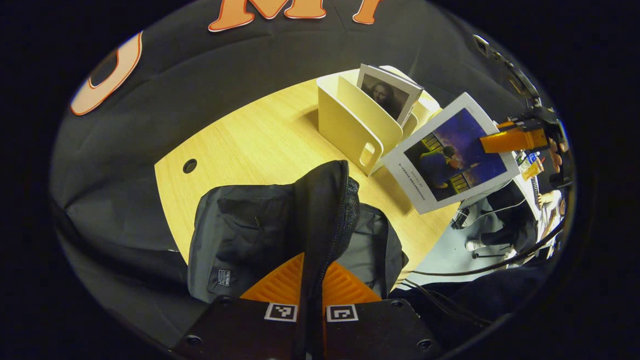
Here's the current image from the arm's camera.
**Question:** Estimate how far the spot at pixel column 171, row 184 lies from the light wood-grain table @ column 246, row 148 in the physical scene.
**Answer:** 304mm

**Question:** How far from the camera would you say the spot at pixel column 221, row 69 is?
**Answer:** 369mm

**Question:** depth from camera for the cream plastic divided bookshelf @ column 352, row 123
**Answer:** 364mm

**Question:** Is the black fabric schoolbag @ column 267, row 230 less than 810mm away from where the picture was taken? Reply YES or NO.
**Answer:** YES

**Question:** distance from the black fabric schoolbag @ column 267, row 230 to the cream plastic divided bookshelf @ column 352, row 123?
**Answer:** 315mm

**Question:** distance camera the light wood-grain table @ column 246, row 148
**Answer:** 493mm

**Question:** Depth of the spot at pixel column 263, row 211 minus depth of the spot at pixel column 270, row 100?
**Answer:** -259mm

